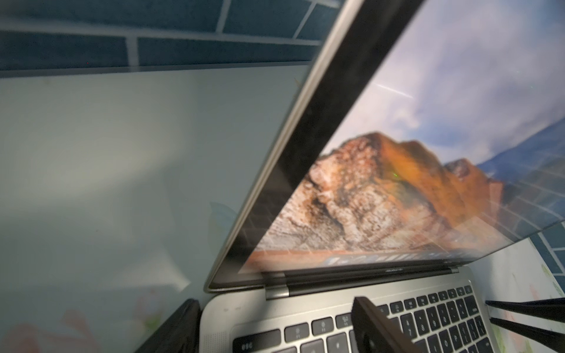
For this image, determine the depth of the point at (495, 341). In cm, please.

Approximately 21.1 cm.

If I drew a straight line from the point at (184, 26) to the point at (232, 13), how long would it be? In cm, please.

Approximately 4.0 cm.

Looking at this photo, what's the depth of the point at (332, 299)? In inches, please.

Approximately 5.0 in.

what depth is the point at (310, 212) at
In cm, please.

Approximately 7.3 cm.

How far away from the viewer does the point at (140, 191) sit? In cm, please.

Approximately 10.6 cm.

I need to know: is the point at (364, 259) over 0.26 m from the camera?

No.

